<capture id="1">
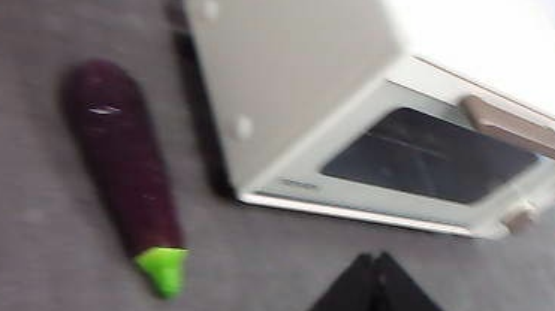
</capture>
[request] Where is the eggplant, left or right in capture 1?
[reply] left
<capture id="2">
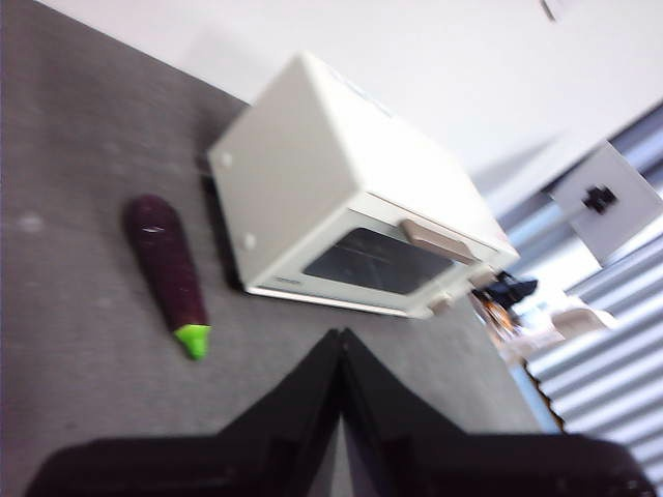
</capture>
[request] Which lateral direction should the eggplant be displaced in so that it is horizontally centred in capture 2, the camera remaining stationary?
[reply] right
